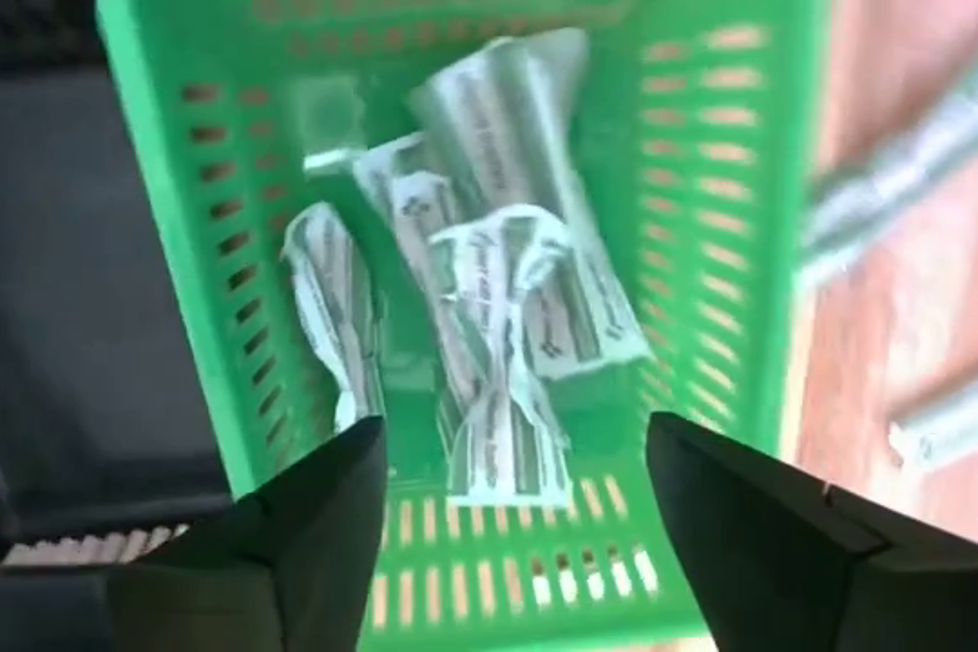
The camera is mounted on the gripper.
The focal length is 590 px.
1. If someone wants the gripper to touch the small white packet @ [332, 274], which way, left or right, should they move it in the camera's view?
left
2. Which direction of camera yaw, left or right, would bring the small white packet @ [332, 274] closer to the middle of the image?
left
